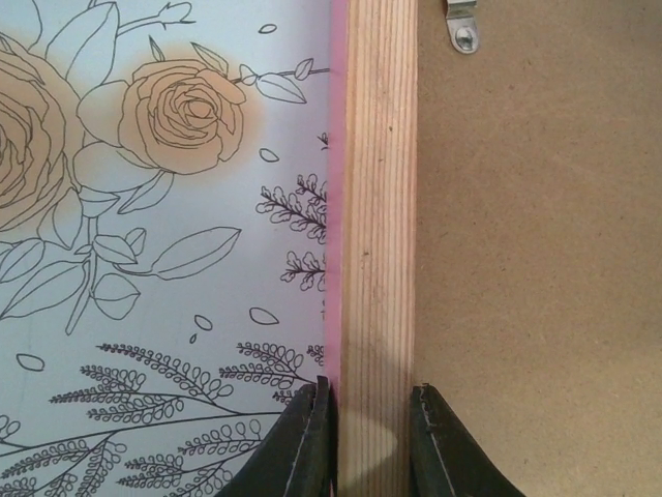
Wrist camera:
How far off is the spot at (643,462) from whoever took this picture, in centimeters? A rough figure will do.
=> Estimated at 11 centimeters.
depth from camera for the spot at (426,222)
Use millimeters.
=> About 103 millimeters from the camera.
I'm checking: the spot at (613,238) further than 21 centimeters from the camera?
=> No
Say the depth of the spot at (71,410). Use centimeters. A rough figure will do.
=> Approximately 10 centimeters.
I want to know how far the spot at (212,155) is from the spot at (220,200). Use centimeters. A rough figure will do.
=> Approximately 1 centimeter.
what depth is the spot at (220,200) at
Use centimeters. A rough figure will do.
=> Somewhere near 10 centimeters.
